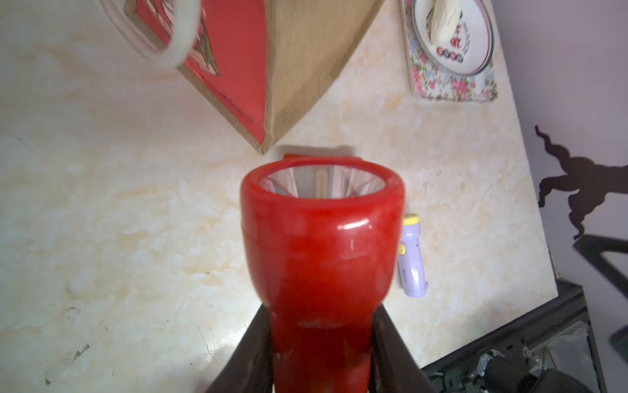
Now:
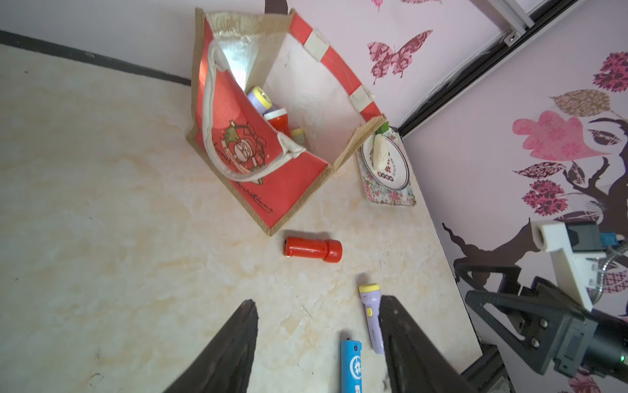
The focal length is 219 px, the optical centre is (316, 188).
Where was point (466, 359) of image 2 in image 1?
[533, 300]
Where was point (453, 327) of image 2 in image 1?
[521, 264]
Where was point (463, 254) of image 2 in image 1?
[561, 171]
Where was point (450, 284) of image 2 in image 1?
[529, 212]
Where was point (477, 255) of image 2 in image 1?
[586, 172]
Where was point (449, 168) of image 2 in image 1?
[573, 30]
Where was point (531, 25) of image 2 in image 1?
out of view
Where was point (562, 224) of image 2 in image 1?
out of view
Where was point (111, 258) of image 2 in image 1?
[58, 188]
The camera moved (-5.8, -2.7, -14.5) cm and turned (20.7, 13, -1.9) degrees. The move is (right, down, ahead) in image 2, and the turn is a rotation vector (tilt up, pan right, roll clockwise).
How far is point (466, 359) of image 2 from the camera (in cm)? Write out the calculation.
Match in image 1: (533, 300)
Lens distortion: small, but non-square pixels can throw off triangulation
Depth by eye ≈ 58.4 cm
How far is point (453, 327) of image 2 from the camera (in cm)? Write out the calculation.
Match in image 1: (521, 264)
Lens distortion: small, but non-square pixels can throw off triangulation
Depth by eye ≈ 60.6 cm
